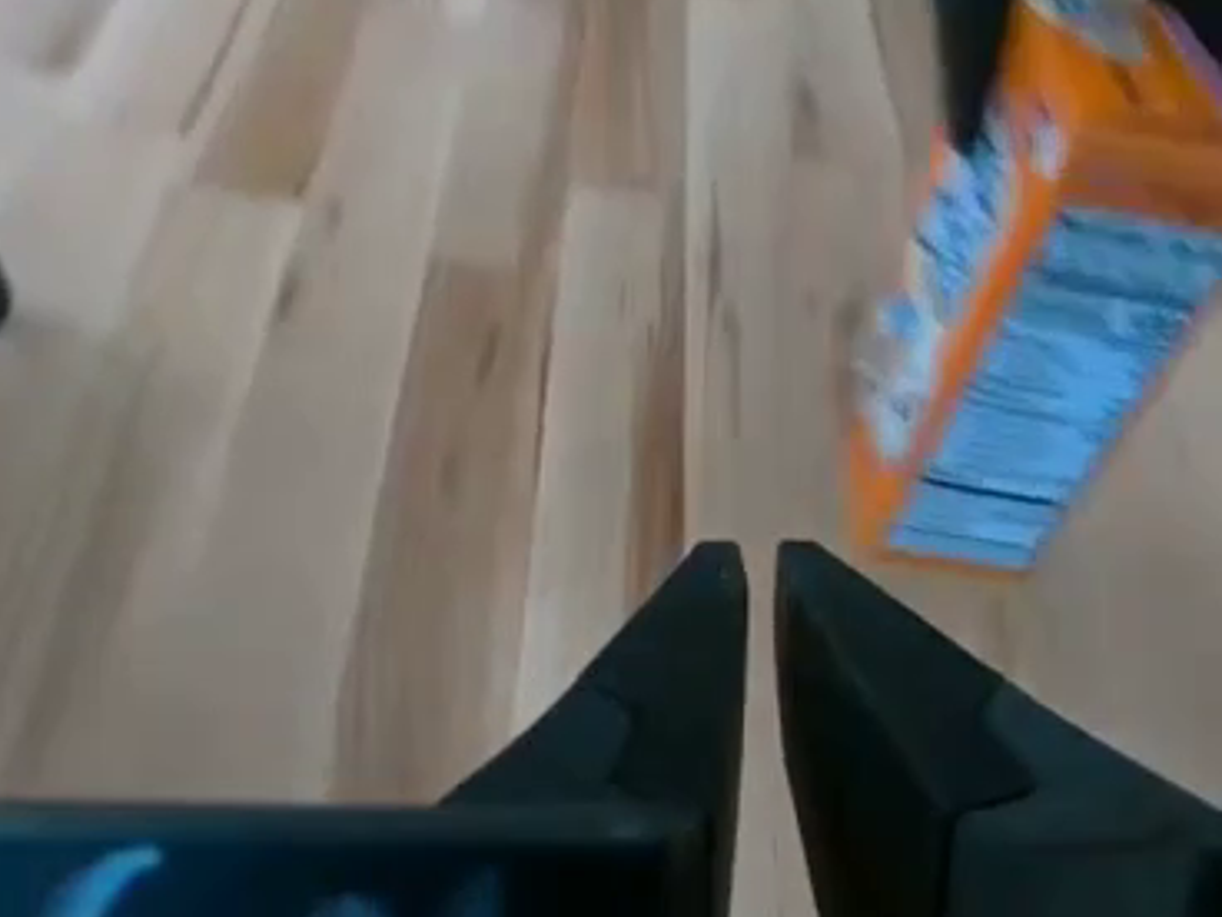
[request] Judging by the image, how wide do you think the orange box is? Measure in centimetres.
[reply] About 6.7 cm across.
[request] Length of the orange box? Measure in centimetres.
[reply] Around 13.0 cm long.
